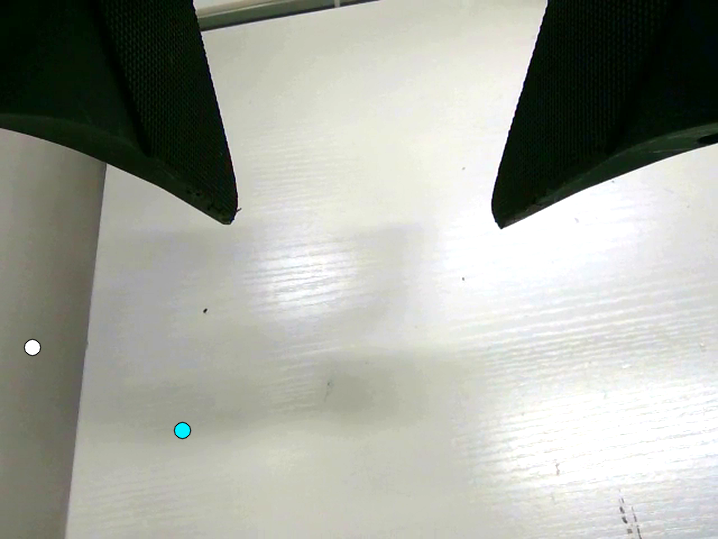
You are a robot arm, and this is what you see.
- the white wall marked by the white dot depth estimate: 8.0 inches
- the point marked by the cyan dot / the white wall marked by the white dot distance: 3.2 inches
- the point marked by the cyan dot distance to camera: 7.8 inches
